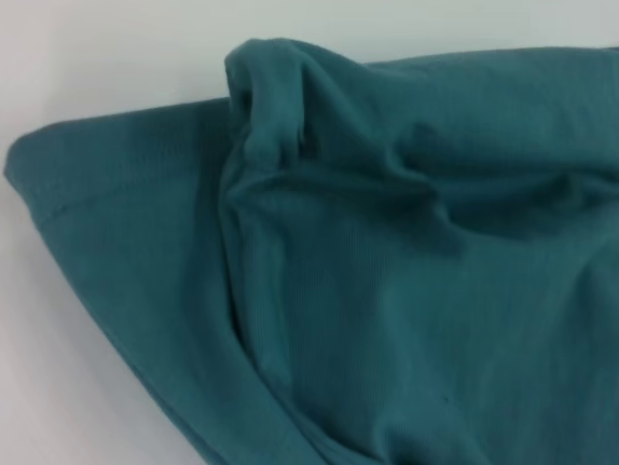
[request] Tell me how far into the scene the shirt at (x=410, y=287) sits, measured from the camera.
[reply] The shirt at (x=410, y=287) is at a depth of 8.0 in.
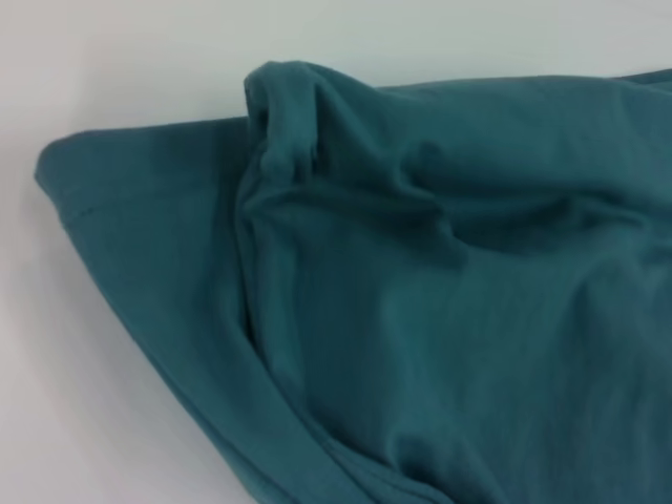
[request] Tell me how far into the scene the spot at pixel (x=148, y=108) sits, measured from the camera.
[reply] The spot at pixel (x=148, y=108) is at a depth of 9.0 in.
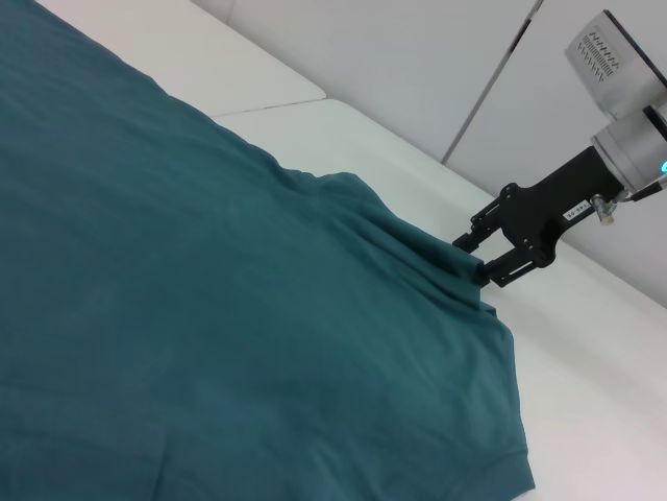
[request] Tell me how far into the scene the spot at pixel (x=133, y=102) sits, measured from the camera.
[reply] The spot at pixel (x=133, y=102) is at a depth of 22.4 in.
